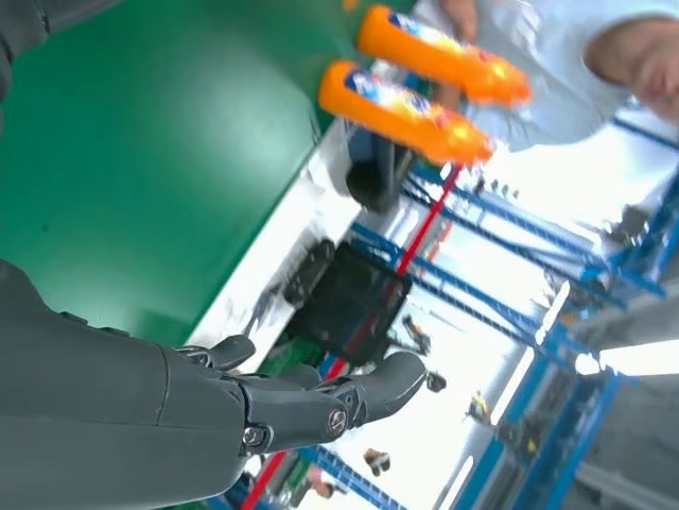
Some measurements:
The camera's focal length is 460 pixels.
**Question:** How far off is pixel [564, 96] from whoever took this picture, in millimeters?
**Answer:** 929 millimetres

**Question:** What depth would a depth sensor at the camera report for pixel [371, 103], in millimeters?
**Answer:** 668 millimetres

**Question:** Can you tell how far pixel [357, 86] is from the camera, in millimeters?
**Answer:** 675 millimetres

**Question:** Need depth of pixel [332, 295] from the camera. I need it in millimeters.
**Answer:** 2013 millimetres

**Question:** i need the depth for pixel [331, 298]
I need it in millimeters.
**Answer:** 2012 millimetres

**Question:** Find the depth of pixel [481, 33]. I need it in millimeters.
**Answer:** 944 millimetres

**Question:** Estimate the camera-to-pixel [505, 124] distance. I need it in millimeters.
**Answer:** 1023 millimetres

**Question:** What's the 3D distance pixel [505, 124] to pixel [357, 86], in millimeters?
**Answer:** 484 millimetres

